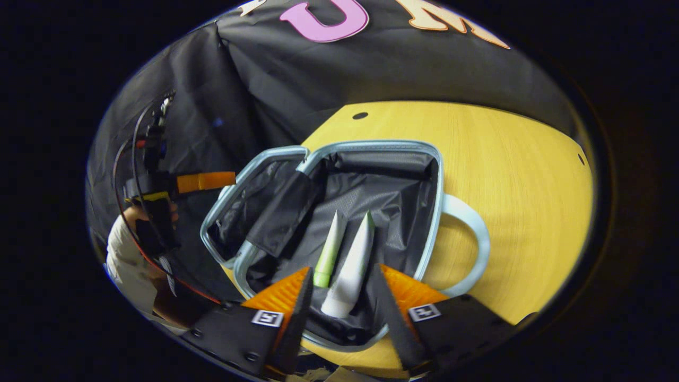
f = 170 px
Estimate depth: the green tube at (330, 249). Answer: That's 9.1 in.
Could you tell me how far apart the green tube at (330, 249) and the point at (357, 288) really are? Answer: Just about 3.2 in.
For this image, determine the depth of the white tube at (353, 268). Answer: Roughly 6.9 in.
